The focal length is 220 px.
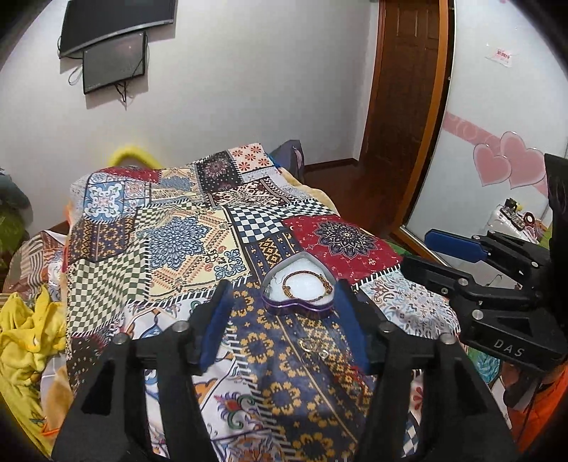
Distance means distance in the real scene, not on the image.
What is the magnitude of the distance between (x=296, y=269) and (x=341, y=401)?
0.632ft

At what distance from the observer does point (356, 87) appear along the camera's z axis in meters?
1.651

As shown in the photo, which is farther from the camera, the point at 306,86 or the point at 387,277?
the point at 306,86

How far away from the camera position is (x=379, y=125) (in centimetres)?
176.1

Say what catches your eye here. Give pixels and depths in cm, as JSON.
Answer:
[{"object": "wooden door", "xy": [401, 106], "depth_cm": 146.6}, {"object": "patchwork cloth", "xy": [177, 241], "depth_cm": 36.3}, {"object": "purple heart-shaped tin", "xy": [284, 308], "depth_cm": 26.4}]

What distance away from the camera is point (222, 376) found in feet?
0.642

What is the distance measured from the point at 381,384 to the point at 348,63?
2122 mm

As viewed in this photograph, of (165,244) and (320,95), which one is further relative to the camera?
(320,95)

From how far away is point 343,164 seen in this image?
2168mm

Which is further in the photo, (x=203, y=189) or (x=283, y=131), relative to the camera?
(x=283, y=131)

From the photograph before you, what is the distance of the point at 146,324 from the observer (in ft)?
0.727

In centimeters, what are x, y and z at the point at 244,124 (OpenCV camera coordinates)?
(-27.9, -73.6, 139.6)

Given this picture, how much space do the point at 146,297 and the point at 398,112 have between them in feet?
6.765

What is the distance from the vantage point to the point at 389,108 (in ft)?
5.186

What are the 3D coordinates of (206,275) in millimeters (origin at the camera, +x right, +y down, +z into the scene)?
(-123, 73, 323)

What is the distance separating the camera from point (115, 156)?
100.1cm

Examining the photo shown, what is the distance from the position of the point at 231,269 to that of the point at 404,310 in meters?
0.268

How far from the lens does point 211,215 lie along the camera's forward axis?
1.398 feet
